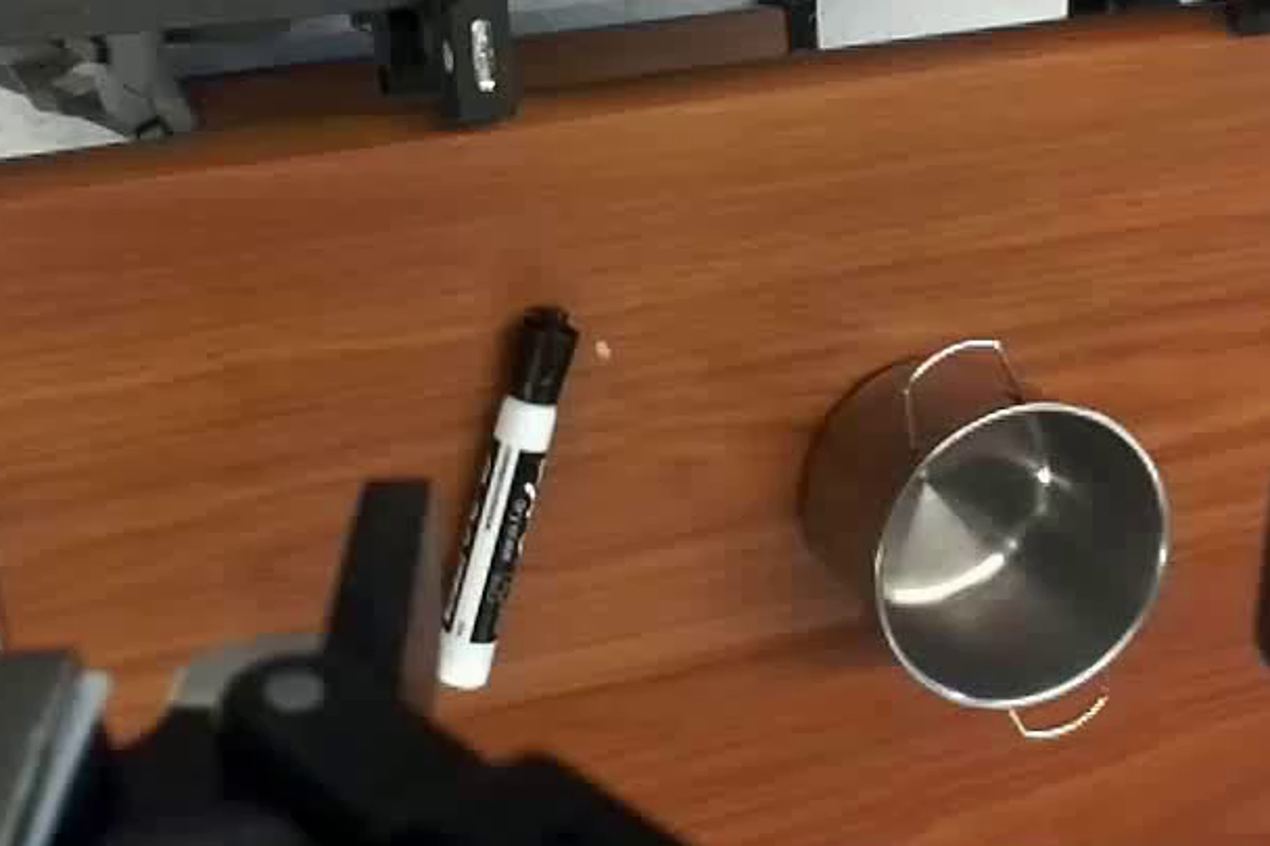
From the camera, which is not to the right of the other, the shiny grey cylindrical metal cup at column 984, row 498 or the black cap at column 550, row 335?
=> the black cap
With image rows numbered from the top starting at zero, is the row number of the black cap at column 550, row 335 smaller than that of the marker at column 512, row 477?
=> yes
Which side of the black cap at column 550, row 335, left or right from the camera's view, can a gripper come in from sideways with no risk of bumping the shiny grey cylindrical metal cup at column 984, row 498?
=> left
Turn the image upside down: which of the shiny grey cylindrical metal cup at column 984, row 498 or the black cap at column 550, row 335 would now appear higher?
=> the shiny grey cylindrical metal cup
